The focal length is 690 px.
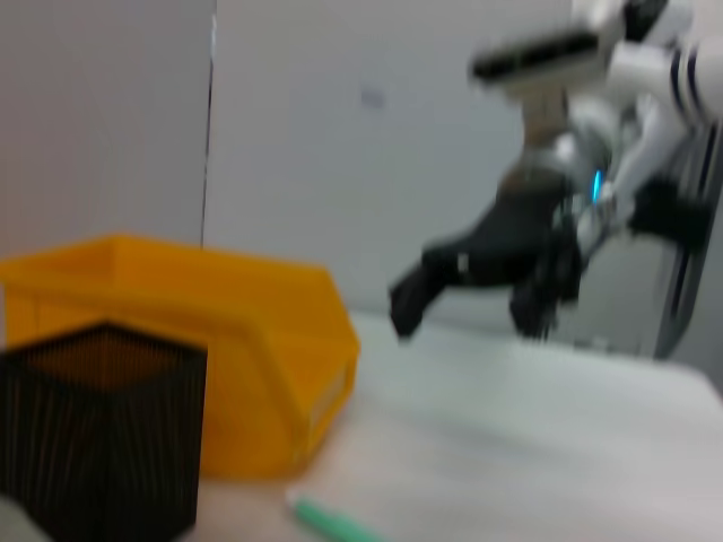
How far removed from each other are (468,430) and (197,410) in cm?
25.4

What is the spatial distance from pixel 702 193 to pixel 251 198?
4.816ft

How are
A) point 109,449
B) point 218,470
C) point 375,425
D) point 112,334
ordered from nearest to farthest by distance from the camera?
point 109,449 → point 112,334 → point 218,470 → point 375,425

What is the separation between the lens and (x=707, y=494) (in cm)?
48.1

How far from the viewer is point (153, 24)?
2.299 feet

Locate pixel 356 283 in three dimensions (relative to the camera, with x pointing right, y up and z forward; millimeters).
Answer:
(3, -13, 840)

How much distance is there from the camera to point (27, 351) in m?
0.340

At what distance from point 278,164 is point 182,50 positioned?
0.164 m

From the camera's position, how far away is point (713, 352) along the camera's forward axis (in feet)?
6.157

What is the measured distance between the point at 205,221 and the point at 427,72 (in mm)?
326

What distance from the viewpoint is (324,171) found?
820 millimetres

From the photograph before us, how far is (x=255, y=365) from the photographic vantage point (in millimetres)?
404

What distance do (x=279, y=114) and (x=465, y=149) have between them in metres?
0.223

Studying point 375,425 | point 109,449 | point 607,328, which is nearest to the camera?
point 109,449

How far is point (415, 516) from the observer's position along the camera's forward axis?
1.370ft

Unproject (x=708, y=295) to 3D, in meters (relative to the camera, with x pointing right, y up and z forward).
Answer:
(0.946, -0.058, 1.855)

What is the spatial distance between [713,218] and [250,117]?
1468mm

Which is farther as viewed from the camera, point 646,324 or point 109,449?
point 646,324

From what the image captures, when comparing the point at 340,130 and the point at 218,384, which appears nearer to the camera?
the point at 218,384

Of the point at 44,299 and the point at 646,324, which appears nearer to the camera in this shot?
the point at 44,299

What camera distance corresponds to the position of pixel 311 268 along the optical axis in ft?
1.703

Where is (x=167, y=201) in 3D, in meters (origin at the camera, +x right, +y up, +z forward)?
(-0.211, 0.082, 0.783)

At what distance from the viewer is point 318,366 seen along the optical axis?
0.522 meters
